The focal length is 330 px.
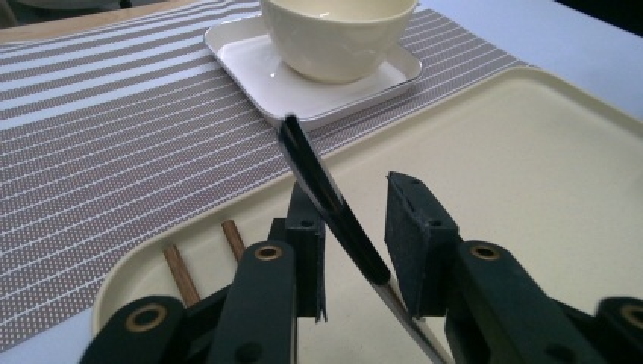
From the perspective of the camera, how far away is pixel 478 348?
0.217 ft

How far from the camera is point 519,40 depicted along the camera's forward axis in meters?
0.364

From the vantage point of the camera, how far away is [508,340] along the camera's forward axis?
0.050m

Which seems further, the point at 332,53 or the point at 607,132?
the point at 607,132

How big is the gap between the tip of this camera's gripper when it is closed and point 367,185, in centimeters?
9.8

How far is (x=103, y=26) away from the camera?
324 millimetres

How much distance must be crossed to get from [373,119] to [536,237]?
0.134m

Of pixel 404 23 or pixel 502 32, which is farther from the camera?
pixel 502 32

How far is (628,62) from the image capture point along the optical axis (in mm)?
349

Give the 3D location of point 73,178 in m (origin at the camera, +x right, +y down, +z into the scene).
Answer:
(-0.151, -0.002, 0.198)

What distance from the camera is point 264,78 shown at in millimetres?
273

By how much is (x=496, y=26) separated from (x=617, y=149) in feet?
0.666

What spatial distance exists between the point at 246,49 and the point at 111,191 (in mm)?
175

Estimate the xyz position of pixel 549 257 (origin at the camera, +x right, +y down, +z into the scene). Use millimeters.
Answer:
(131, 43, 189)

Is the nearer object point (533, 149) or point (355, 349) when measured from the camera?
point (355, 349)

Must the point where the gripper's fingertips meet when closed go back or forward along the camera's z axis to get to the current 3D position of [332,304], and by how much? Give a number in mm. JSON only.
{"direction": "forward", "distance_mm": 47}

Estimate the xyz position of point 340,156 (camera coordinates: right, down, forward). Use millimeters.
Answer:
(11, -16, 212)

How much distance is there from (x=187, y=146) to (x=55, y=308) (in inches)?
4.46

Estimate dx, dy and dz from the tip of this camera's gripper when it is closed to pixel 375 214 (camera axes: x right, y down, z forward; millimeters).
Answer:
(22, 12, 83)

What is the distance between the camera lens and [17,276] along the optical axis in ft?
0.521

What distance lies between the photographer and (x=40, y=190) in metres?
0.190

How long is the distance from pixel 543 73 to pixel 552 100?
2.8 centimetres

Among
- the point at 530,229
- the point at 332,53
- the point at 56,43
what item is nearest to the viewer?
the point at 530,229

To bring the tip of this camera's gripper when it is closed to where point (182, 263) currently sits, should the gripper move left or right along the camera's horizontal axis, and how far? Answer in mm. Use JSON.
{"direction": "left", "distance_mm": 79}

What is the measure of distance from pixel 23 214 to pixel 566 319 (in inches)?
9.48

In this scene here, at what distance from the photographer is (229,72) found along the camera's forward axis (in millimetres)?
253

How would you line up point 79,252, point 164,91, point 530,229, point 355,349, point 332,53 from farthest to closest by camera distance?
point 164,91, point 332,53, point 530,229, point 79,252, point 355,349
